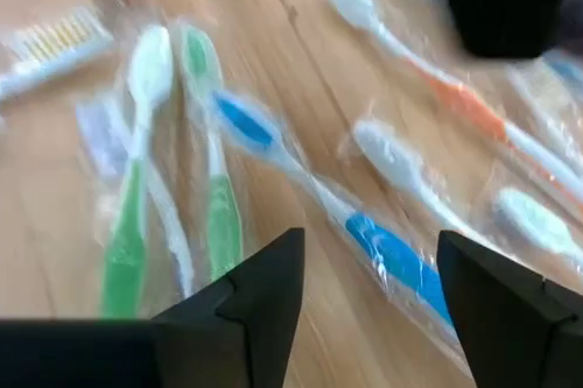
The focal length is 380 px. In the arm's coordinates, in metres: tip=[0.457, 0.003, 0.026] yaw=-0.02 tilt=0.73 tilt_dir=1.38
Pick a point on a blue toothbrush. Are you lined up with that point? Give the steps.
Blue toothbrush: at (374, 241)
Where the gripper would land, going straight down: (351, 260)
Offset right in the picture ~ 0.009 m
Offset up in the picture ~ 0.008 m
Picture right, in the arm's axes = (cos(yaw), sin(yaw)) = (cos(-0.02), sin(-0.02)) = (1.000, -0.020)
Picture up, in the arm's axes = (-sin(yaw), cos(yaw)) = (0.020, 1.000)
Move = offset right * picture right + offset up * picture up = 0.009 * (1.000, -0.020) + 0.008 * (0.020, 1.000) = (0.009, 0.008) m
New position = tip + move = (0.457, 0.003) + (0.009, 0.008) = (0.466, 0.011) m
Length of the move = sqrt(0.009**2 + 0.008**2) = 0.012 m
Lined up (within 0.02 m)? 0.012 < 0.02, so yes
